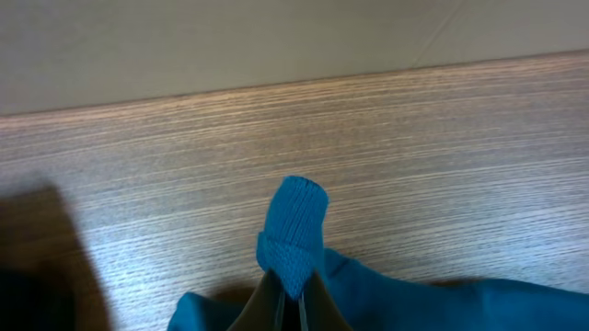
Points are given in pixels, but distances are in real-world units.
Calculate the distance from the point at <114, 308> to the point at <358, 17>. Roughly is fine. Reply in plain English.
Roughly 26 cm.

From this vantage point, how far off is the point at <68, 265>? Roughly is fine. Reply in plain English.
Looks like 21 cm.

Quick one: depth of the point at <123, 39>? Roughly is fine. Reply in plain English.
Roughly 18 cm.

If I'm looking through this camera, how far away is the point at <358, 17>? Roughly is fine. Reply in plain English.
Its depth is about 20 cm.

The point at <425, 283> — depth? Roughly is fine. Reply in plain English.
It's roughly 22 cm from the lens.

Determine whether the point at <92, 263> is located at a distance greater than 10 cm from the camera.
yes

